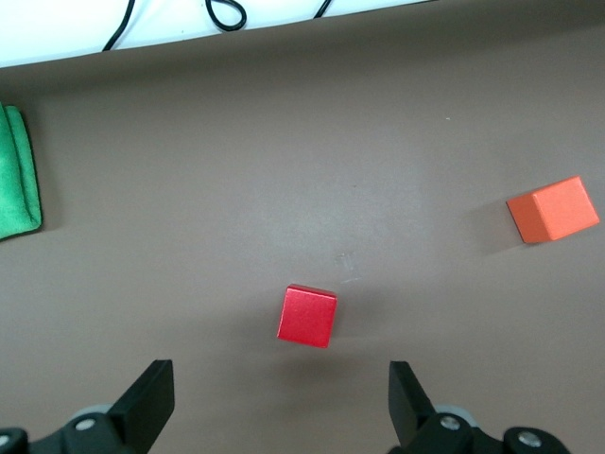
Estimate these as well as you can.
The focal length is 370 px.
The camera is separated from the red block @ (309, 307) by 34.0 centimeters.
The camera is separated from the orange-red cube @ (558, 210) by 34.2 centimeters.
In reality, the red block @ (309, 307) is 4.8 centimeters wide.
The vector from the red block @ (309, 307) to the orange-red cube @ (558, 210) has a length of 25.1 centimeters.
